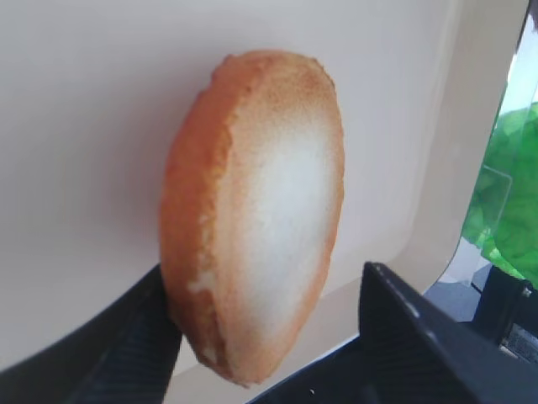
The distance from the gripper fingertips to the tray near (x=83, y=125) is what?
1) 128 millimeters
2) 38 millimeters
3) 69 millimeters

3

